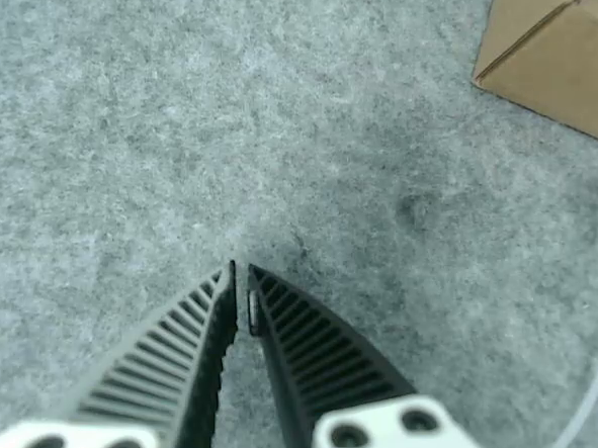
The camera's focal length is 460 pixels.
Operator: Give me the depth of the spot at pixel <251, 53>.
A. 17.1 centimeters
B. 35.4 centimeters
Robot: A
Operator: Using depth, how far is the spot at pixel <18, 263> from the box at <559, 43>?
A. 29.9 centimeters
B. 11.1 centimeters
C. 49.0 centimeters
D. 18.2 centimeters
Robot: D
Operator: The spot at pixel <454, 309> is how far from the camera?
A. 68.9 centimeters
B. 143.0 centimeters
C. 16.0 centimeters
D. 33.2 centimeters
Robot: C
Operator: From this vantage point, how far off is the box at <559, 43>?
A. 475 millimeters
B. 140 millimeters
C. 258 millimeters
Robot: B
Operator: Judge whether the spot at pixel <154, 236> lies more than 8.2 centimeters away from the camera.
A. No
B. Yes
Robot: B
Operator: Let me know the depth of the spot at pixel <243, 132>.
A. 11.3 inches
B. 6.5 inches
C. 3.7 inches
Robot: B
